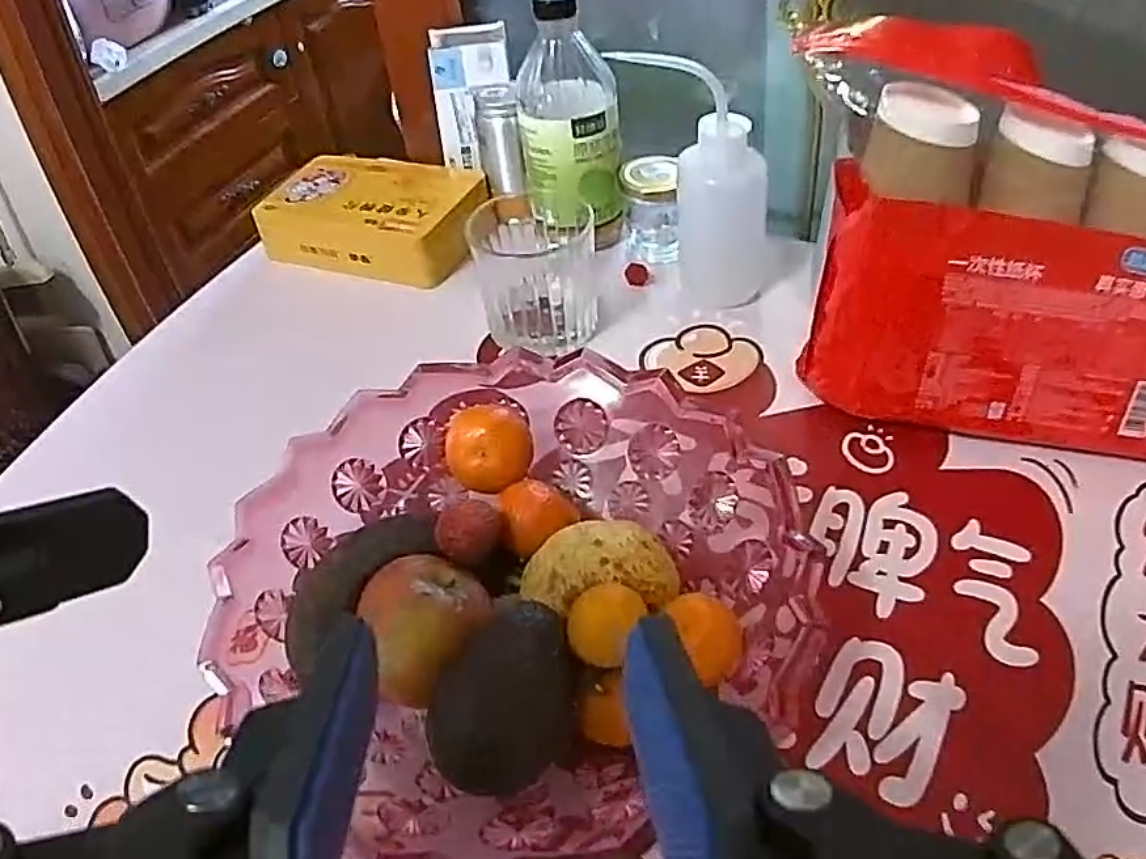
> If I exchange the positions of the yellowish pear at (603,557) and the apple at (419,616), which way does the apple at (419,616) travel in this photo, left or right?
right
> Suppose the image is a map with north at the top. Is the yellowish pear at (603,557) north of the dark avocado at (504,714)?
yes
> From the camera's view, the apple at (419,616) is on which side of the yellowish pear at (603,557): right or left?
left
